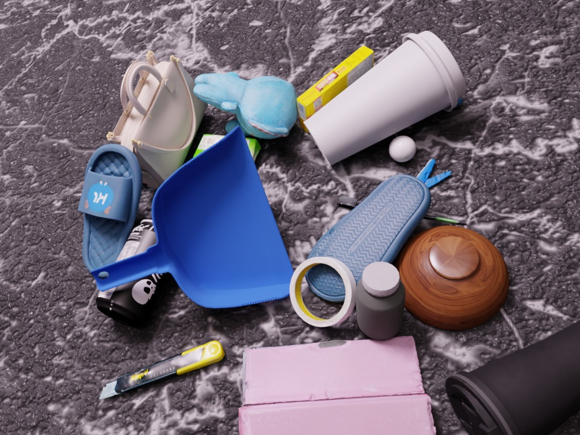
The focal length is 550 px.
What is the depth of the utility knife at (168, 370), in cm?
77.1
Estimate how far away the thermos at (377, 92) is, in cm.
85.0
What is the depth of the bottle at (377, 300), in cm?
70.0
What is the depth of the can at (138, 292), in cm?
82.3
